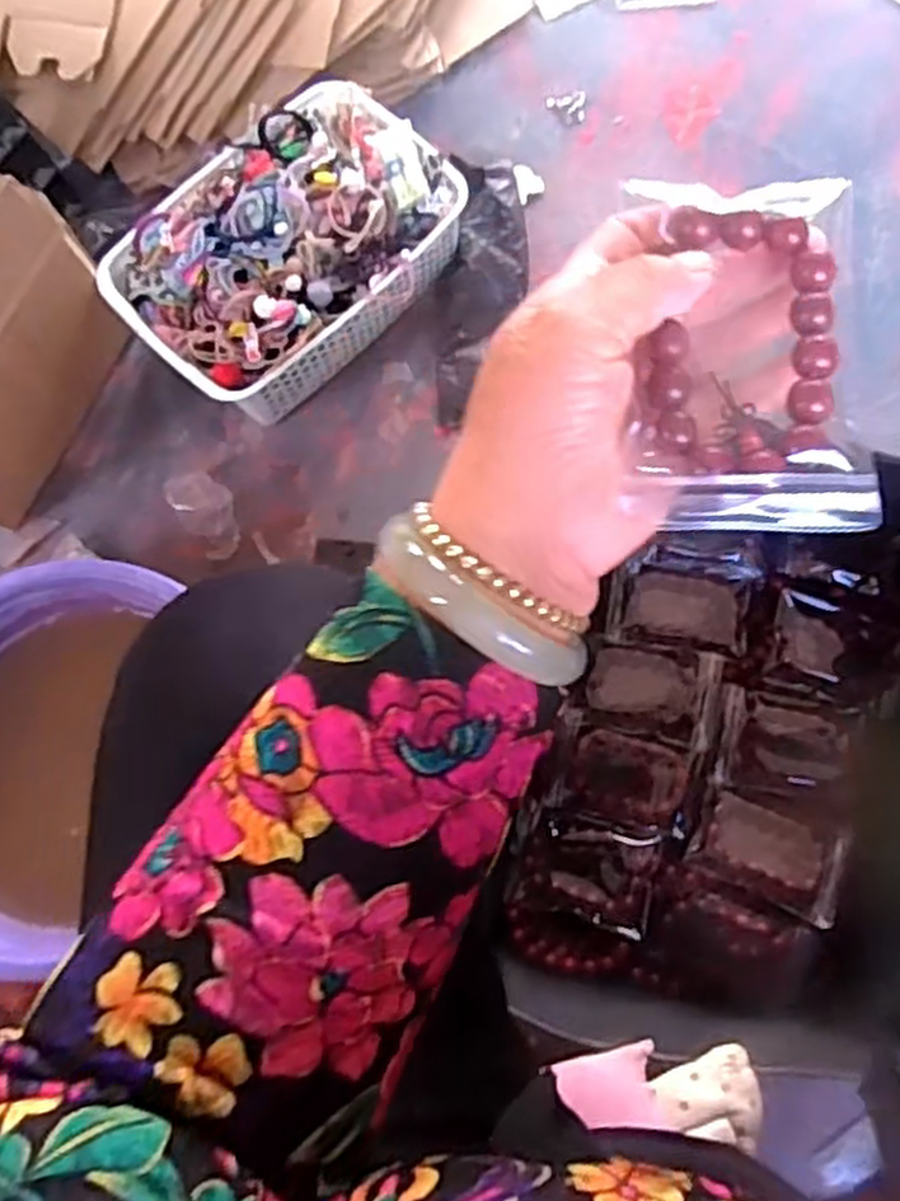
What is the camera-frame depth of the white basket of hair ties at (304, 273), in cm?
81.3
